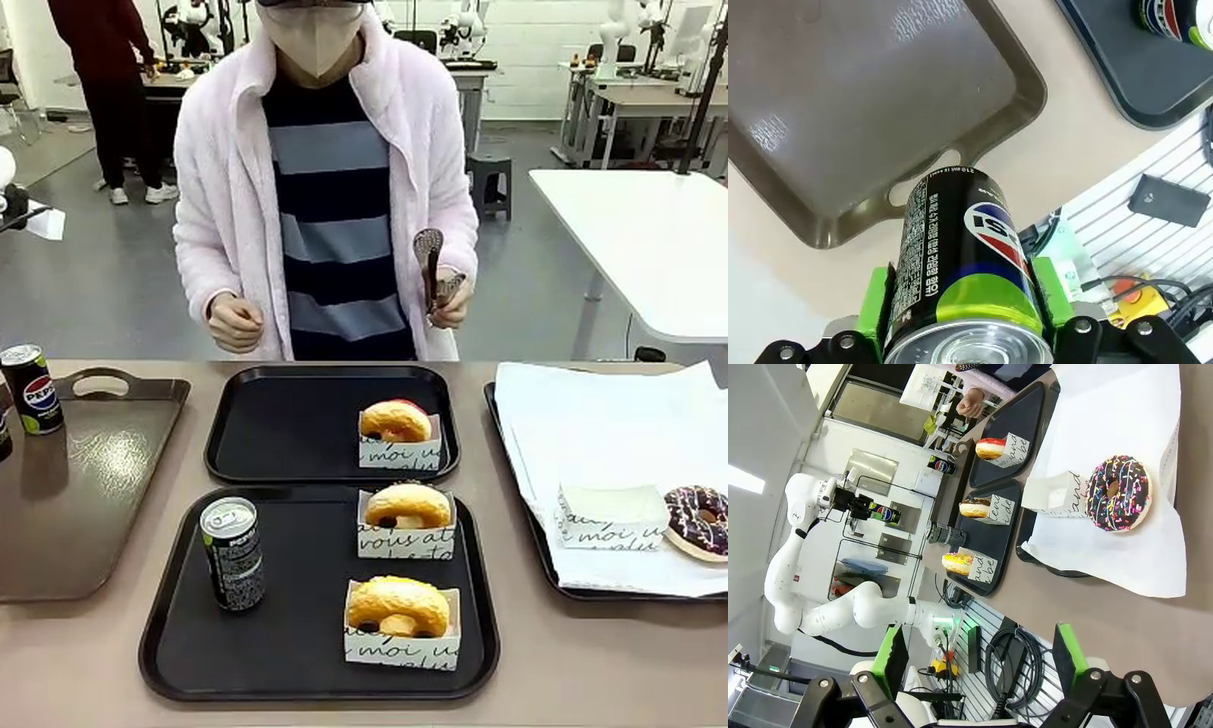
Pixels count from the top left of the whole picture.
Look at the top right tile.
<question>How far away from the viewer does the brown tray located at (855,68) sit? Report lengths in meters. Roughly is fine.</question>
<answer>0.34 m</answer>
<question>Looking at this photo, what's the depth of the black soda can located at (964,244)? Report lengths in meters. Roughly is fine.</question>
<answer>0.13 m</answer>
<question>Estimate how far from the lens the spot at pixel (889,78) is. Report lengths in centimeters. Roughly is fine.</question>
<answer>35 cm</answer>
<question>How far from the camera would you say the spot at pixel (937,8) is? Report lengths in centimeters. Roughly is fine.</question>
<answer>33 cm</answer>
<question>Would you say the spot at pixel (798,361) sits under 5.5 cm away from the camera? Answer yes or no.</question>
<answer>No</answer>
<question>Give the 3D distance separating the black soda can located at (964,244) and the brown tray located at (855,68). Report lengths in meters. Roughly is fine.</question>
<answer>0.27 m</answer>
